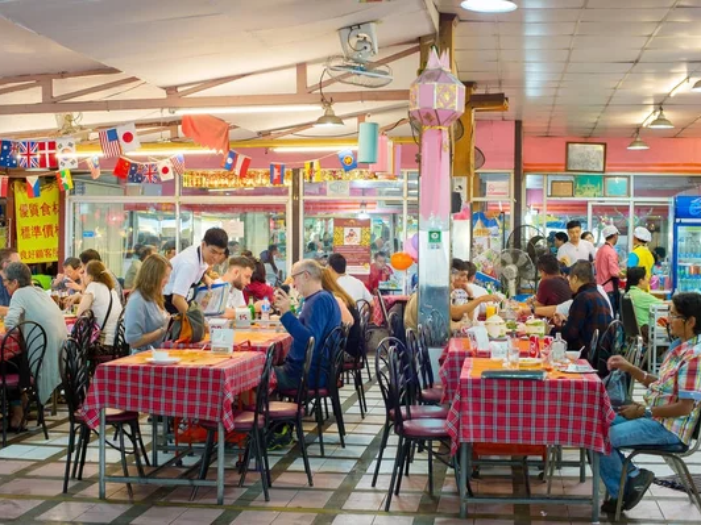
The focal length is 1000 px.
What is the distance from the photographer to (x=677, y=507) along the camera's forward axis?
5724 mm

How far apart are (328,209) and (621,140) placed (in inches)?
210

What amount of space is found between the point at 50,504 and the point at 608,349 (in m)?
3.94

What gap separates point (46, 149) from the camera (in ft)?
37.3

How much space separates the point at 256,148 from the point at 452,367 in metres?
10.8

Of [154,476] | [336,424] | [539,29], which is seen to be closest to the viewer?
[154,476]

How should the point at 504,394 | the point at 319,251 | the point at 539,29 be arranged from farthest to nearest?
the point at 319,251 → the point at 539,29 → the point at 504,394

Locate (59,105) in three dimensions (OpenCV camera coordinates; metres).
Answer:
(-2.88, -1.55, 9.99)

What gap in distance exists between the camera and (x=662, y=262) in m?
17.7

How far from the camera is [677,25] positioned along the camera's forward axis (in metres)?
9.40

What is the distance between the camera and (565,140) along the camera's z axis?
57.4ft

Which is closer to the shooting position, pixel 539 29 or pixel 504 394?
pixel 504 394

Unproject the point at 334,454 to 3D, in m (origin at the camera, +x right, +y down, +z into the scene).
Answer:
(-0.12, 1.37, 7.15)

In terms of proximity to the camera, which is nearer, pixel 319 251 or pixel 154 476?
pixel 154 476

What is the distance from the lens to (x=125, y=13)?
699 centimetres

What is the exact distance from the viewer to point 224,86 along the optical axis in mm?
10704

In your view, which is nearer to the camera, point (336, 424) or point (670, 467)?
point (670, 467)

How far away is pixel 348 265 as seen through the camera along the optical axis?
1635 cm

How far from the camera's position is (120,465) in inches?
265

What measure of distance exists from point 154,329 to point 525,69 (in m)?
6.30

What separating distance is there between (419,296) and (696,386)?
3.87 m

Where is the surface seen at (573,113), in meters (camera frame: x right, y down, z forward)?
(3.31, -2.21, 14.84)

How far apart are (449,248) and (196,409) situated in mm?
3692
